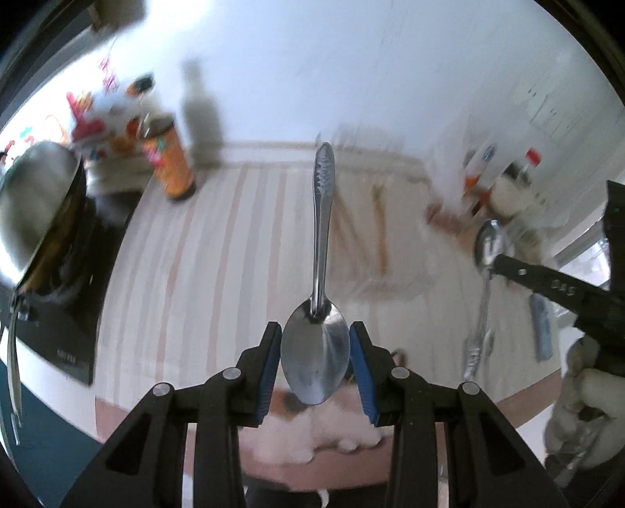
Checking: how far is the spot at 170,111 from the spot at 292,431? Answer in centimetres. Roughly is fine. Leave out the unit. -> 55
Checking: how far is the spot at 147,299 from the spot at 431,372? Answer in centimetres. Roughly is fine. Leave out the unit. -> 44
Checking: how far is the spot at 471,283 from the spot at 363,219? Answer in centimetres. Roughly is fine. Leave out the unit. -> 23
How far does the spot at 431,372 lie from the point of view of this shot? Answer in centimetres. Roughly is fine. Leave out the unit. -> 30
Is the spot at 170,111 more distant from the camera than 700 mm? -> no
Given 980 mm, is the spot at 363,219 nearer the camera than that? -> yes
